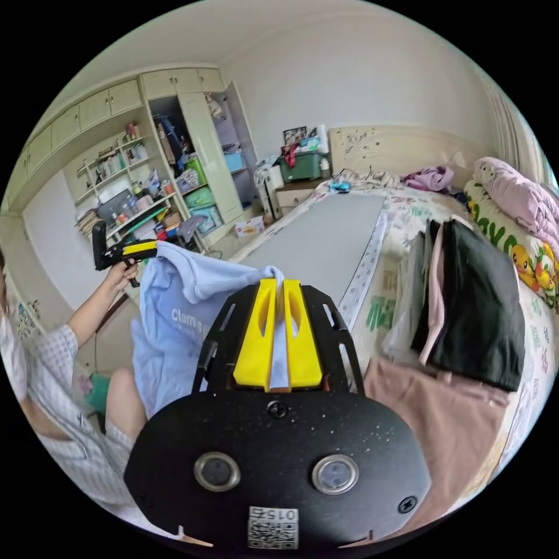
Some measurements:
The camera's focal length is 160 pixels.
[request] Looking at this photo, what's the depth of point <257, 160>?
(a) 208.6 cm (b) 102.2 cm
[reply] a
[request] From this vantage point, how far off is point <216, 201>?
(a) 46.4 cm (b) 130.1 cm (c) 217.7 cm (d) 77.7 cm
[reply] c
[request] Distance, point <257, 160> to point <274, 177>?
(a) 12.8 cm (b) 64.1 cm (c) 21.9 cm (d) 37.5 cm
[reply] b
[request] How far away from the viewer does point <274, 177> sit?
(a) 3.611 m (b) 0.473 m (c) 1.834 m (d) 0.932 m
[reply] c
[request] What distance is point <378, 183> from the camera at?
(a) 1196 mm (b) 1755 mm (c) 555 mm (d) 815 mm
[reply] a
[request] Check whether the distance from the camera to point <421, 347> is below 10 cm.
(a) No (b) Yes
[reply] a
